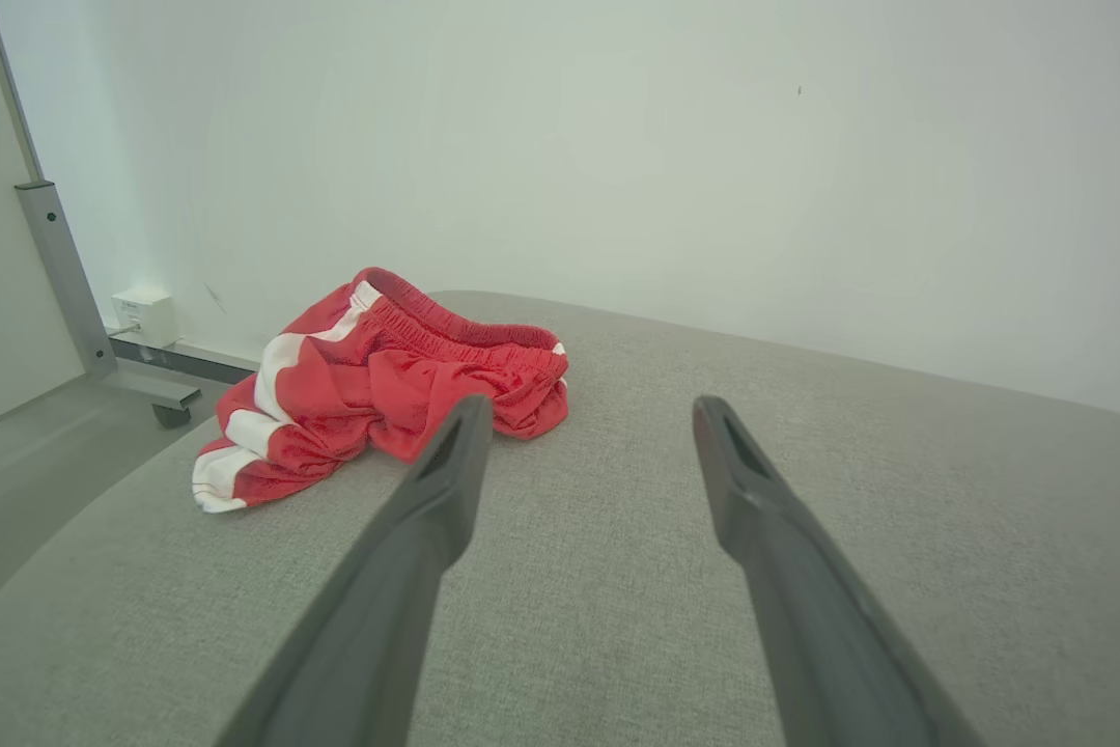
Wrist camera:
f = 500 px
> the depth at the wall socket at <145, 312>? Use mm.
836 mm.
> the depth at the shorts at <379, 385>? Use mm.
281 mm.
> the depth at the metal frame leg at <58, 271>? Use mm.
665 mm.
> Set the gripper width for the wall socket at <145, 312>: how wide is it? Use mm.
92 mm.
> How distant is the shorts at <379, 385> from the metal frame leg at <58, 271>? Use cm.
74.5 cm.
